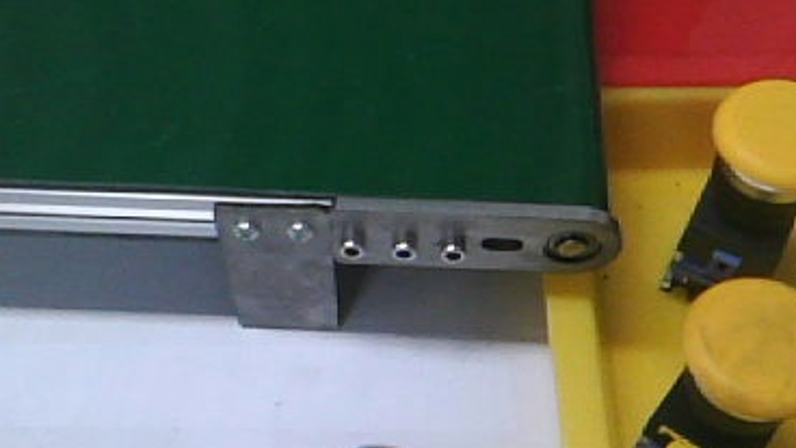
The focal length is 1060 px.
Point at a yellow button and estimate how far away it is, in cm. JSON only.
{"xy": [764, 353], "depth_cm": 26.1}
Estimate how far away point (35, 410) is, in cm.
34.4
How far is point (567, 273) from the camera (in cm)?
31.3
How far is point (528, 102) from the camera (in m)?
0.315
